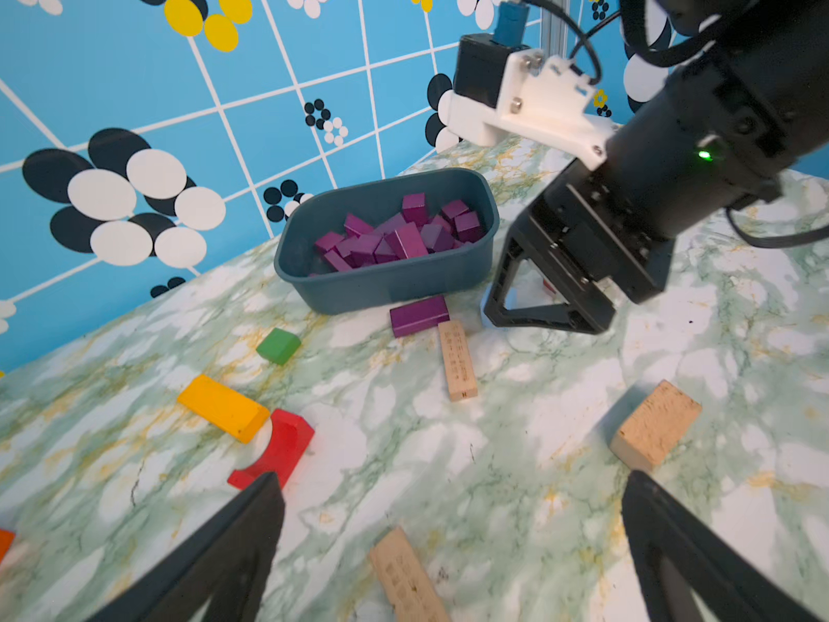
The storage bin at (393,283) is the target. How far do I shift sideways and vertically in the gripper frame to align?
left: 0.053 m, then down: 0.068 m
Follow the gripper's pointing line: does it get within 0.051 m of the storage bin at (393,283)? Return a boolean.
false
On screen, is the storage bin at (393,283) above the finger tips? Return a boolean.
true
